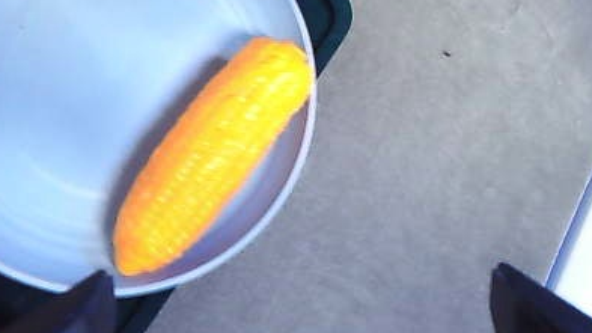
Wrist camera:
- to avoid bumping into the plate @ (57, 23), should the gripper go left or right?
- right
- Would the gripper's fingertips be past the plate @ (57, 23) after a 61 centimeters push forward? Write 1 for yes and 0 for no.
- 1
